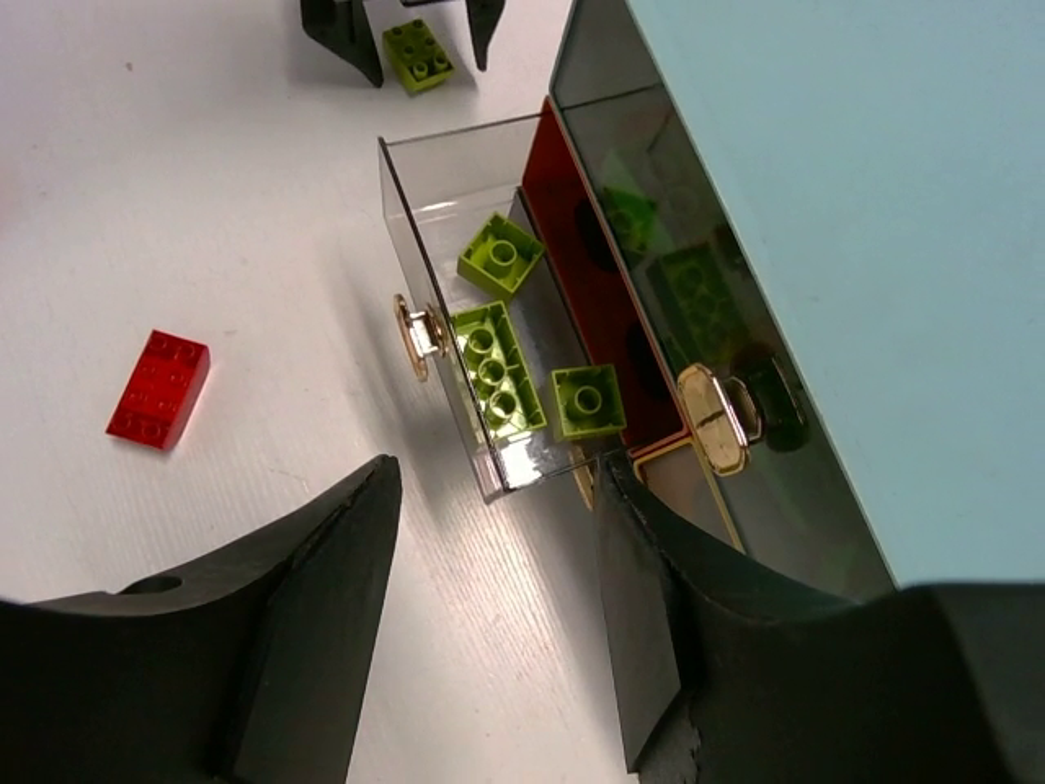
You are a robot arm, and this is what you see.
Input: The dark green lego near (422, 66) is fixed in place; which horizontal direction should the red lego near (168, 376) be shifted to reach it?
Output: right
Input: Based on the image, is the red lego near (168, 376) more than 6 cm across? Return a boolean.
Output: false
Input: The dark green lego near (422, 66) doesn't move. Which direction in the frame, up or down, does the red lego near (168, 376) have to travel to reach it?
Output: up
